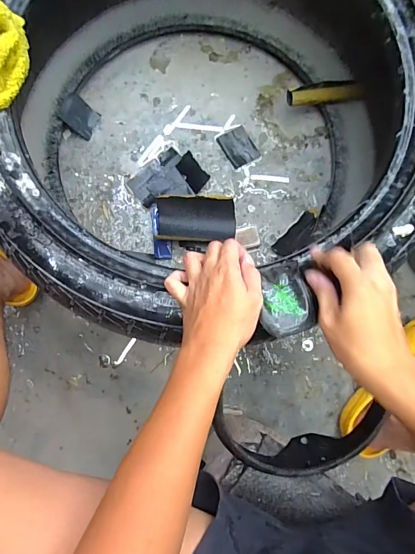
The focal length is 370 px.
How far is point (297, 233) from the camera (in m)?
0.659
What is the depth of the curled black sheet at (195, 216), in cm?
64.8
